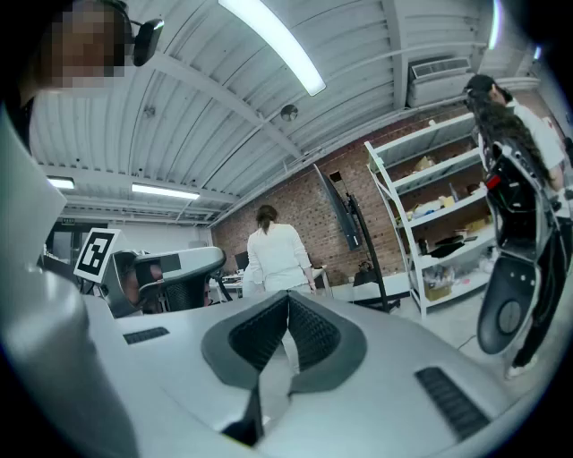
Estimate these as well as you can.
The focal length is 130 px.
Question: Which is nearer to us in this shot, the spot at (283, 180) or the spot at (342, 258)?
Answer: the spot at (342, 258)

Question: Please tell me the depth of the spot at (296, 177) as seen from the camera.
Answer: 2.43 meters

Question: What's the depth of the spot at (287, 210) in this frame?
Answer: 2.52 meters

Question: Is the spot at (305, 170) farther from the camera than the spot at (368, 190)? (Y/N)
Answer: Y

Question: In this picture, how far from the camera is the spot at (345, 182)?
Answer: 1.95 meters

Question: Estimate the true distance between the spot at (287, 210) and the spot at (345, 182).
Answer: 1.12 meters

